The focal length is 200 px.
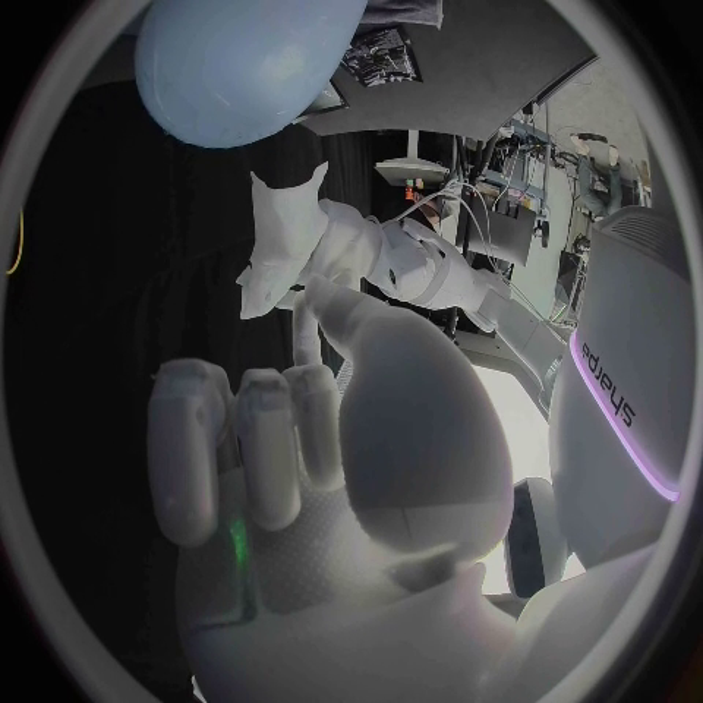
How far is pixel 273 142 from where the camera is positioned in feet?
2.29

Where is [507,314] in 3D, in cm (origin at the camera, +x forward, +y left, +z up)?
(36.0, -37.0, 6.9)

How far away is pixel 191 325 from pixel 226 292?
0.599 feet

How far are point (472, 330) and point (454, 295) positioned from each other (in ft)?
9.80

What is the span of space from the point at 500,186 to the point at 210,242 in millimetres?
1633

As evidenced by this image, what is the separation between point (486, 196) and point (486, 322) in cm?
114.3

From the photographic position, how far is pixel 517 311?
1.145 feet

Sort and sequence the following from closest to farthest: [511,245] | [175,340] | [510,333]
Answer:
[510,333], [175,340], [511,245]

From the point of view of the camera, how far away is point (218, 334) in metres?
0.66

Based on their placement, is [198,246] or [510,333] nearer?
[510,333]

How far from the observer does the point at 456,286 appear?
31.1 centimetres

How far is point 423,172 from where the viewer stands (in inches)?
46.48

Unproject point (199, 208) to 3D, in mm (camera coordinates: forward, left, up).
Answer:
(485, 492, 384)

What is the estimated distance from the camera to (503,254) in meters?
1.03

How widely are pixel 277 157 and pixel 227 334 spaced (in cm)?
72.5

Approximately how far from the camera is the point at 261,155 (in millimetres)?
666

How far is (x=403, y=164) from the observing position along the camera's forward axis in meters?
1.17

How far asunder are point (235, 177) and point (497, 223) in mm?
1502

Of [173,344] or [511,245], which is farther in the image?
[511,245]

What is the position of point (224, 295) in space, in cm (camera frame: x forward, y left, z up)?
(66.5, 47.0, 17.5)

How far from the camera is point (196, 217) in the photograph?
0.48 metres

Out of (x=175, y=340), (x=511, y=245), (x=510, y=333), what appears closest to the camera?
(x=510, y=333)

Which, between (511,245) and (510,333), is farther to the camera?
(511,245)
